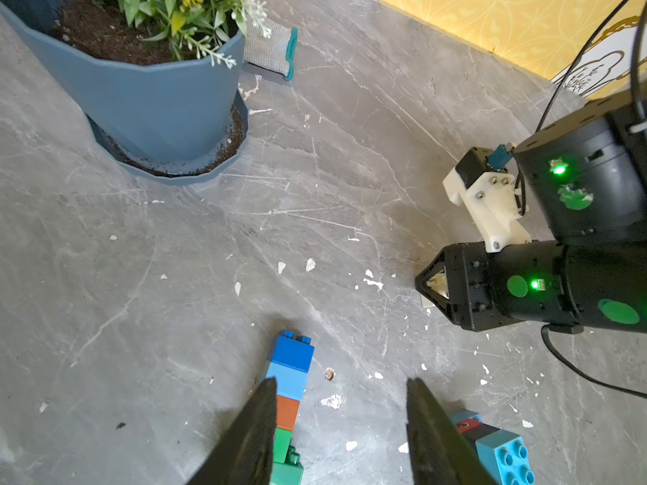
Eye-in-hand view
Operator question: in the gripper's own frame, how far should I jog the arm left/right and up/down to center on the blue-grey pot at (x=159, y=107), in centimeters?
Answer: 11.4 centimeters to the left, 7.4 centimeters up
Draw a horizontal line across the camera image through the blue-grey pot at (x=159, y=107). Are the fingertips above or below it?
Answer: below
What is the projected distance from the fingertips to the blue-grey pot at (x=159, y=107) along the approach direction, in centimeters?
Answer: 13.5 centimeters
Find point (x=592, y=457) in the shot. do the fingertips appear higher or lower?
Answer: higher
